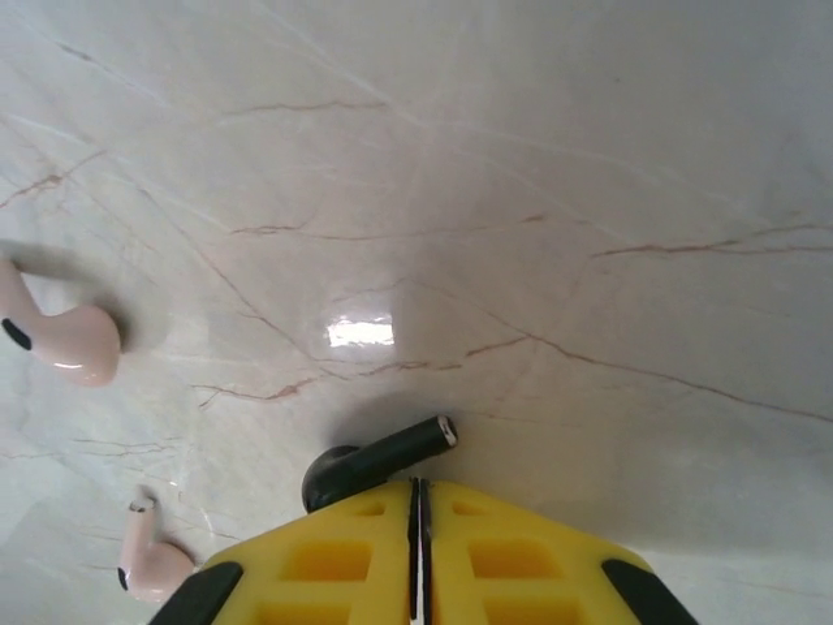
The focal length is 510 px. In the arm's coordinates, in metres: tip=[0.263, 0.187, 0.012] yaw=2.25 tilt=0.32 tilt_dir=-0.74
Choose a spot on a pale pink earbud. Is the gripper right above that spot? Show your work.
Pale pink earbud: at (76, 341)
Going straight down, the gripper lands at: (424, 491)
Error right in the picture ≈ -0.063 m
Error up in the picture ≈ 0.028 m
Picture right, in the arm's axes = (cos(yaw), sin(yaw)) = (cos(2.25), sin(2.25)) = (-0.628, 0.778)
Picture up, in the arm's axes = (-sin(yaw), cos(yaw)) = (-0.778, -0.628)
Move = error right × picture right + error up × picture up = -0.063 × (-0.628, 0.778) + 0.028 × (-0.778, -0.628) = (0.018, -0.067) m
New position = tip + move = (0.263, 0.187) + (0.018, -0.067) = (0.281, 0.120) m
Distance to move = √(0.018² + (-0.067)²) = 0.069 m
Lined up (within 0.02 m)? 0.069 ≥ 0.02, so no
